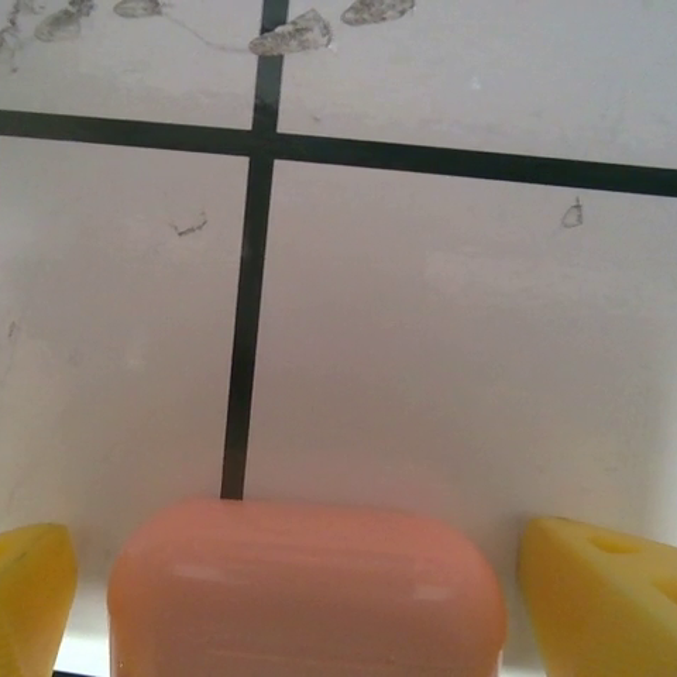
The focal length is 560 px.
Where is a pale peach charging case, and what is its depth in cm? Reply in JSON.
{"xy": [229, 588], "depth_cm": 7.7}
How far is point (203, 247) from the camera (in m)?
0.089
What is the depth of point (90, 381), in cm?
9.4
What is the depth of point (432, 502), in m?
0.093
